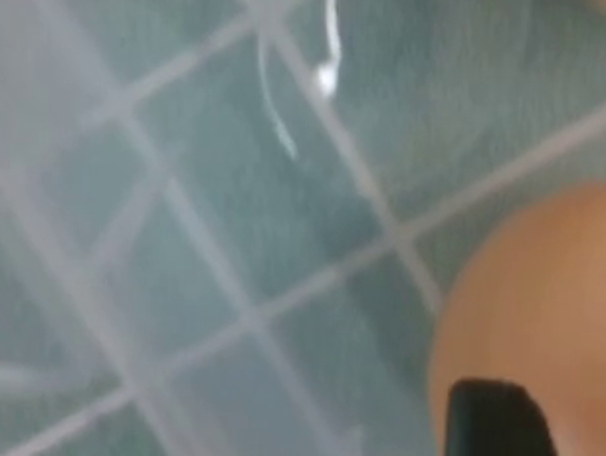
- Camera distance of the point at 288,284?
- 18.0 cm from the camera.
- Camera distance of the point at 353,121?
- 17.4 cm from the camera.
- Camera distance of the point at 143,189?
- 17.7 cm from the camera.
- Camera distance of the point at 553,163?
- 17.5 cm from the camera.
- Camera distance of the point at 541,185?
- 17.6 cm from the camera.
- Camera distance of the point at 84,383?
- 18.5 cm from the camera.
